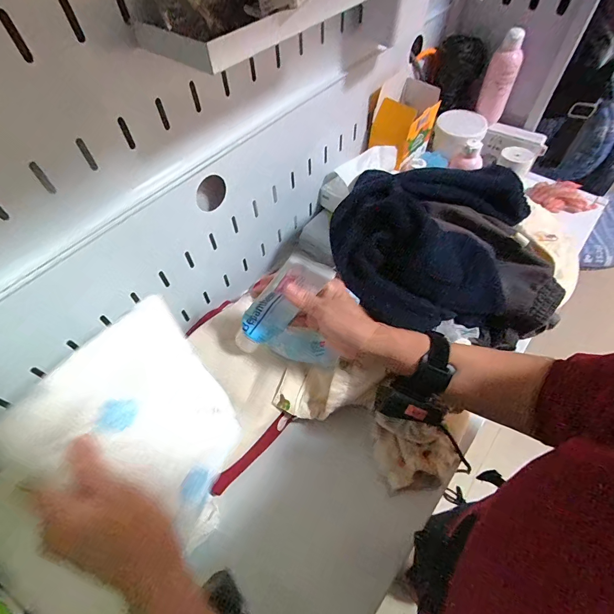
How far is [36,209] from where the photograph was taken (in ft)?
1.15

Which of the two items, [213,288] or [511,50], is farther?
[511,50]

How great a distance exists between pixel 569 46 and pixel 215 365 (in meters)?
0.88

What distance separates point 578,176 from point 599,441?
807 mm

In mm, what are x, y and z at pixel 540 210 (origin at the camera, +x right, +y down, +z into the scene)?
(395, -164, 606)

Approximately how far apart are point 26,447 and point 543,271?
0.57m

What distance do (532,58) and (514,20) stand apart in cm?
11.3

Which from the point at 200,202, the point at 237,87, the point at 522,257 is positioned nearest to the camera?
the point at 237,87

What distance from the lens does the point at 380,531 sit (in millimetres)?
489

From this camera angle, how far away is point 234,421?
366mm

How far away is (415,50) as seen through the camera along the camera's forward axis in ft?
2.09

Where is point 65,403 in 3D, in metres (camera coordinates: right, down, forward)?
(-0.167, 0.066, 0.247)

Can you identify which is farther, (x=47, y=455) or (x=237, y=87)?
(x=237, y=87)

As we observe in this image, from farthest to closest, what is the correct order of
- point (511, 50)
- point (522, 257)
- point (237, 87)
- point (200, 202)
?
point (511, 50)
point (522, 257)
point (200, 202)
point (237, 87)

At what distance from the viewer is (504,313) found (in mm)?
476

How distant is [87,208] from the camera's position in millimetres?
378

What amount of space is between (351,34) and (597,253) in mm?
997

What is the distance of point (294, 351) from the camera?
0.45m

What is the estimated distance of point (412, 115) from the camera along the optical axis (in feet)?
1.85

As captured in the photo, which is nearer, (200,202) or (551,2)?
(200,202)

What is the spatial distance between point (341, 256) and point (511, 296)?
0.23 metres

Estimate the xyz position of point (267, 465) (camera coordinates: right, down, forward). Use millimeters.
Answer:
(-56, 227, 514)

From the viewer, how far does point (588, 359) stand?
0.33 metres
